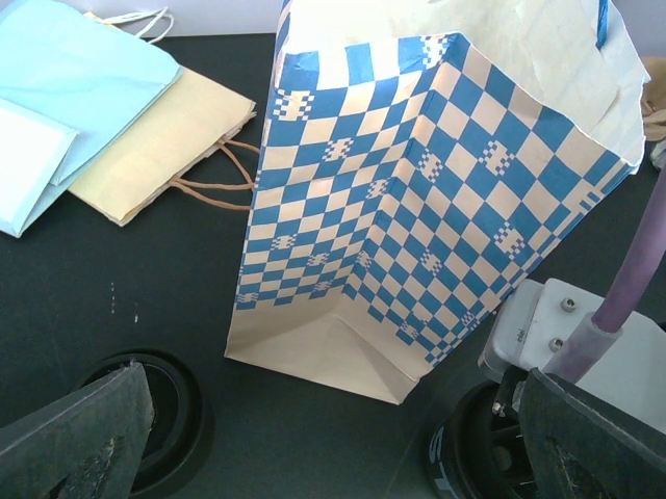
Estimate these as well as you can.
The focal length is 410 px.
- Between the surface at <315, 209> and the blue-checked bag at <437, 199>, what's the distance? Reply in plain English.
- As the crow flies, the surface at <315, 209> to the blue-checked bag at <437, 199> is 55 mm.
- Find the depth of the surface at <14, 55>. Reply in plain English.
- From where the picture was taken, the surface at <14, 55> is about 444 mm away.
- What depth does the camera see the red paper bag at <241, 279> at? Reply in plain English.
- This image doesn't seem to have a red paper bag in it.
